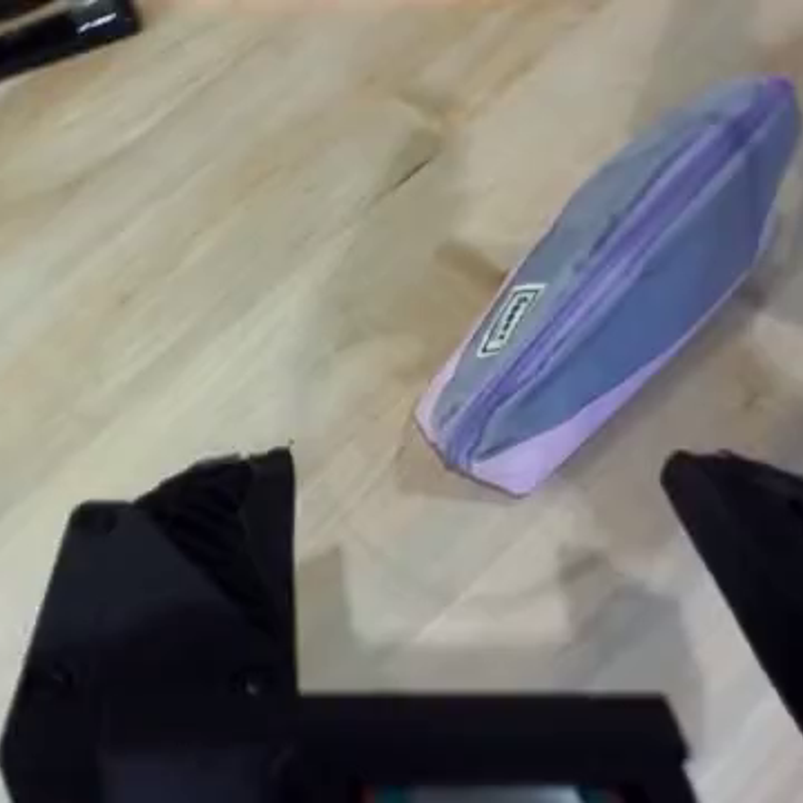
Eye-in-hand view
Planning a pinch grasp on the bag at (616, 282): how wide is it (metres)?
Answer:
Approximately 0.076 metres
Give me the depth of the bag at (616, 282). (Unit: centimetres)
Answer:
Approximately 31.6 centimetres
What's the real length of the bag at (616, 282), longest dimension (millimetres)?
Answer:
Approximately 218 millimetres
